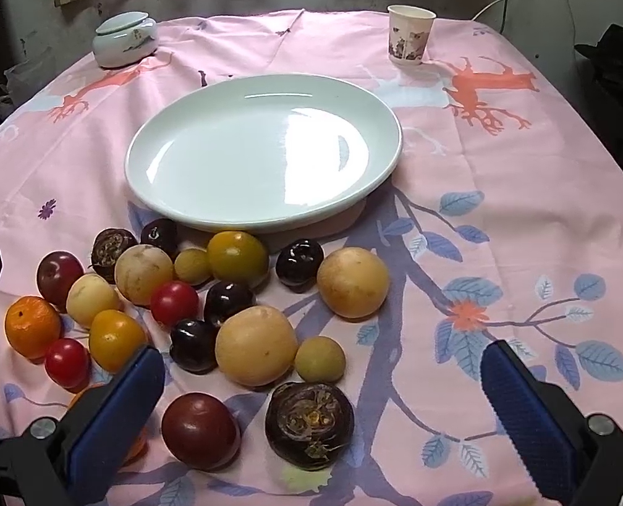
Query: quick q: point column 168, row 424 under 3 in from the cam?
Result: No
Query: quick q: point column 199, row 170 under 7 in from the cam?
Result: No
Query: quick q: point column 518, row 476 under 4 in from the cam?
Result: No
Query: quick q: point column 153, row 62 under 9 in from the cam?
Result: No
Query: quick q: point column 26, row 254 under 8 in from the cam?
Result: No
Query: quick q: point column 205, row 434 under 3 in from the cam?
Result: No
